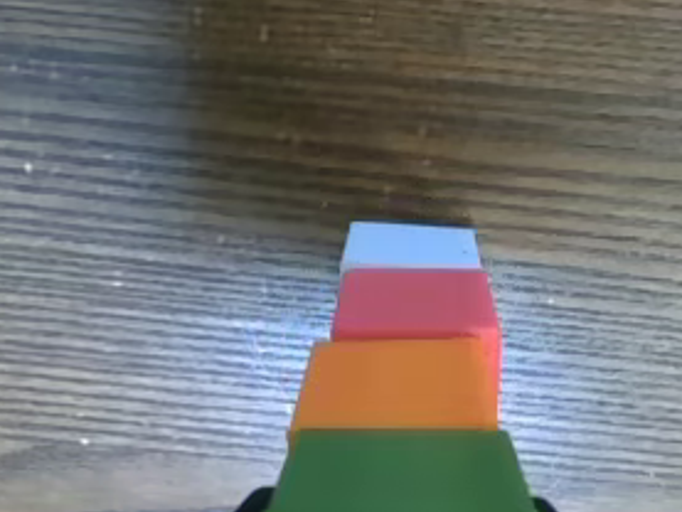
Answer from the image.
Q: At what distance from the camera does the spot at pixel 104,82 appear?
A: 0.166 metres.
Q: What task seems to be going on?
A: The gripper seems to be stacking coloured blocks.
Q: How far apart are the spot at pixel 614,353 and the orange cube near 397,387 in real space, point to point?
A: 0.088 metres.
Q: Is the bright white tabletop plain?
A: The tabletop isn't bright white; it is brownish-grey with a streaky, wood-like grain.
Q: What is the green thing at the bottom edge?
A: It is a green block.
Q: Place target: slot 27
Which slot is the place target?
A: Slot 27
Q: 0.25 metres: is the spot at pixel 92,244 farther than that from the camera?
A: Nope.
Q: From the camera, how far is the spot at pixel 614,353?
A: 0.175 metres.
